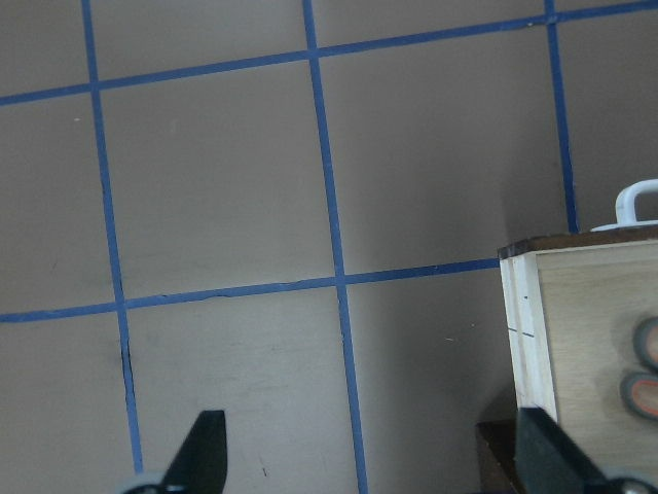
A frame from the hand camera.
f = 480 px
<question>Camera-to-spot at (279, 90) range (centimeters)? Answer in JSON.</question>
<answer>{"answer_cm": 50.5}</answer>
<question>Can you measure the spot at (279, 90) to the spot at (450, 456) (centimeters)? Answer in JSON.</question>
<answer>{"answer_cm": 42.4}</answer>
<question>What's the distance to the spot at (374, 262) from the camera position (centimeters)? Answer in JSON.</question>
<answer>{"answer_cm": 49.8}</answer>
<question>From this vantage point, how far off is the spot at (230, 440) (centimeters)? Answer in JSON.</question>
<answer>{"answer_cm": 51.1}</answer>
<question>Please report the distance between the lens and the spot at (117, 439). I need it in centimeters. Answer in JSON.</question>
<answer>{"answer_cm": 52.0}</answer>
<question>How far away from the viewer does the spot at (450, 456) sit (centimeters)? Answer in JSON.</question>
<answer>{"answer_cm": 49.4}</answer>
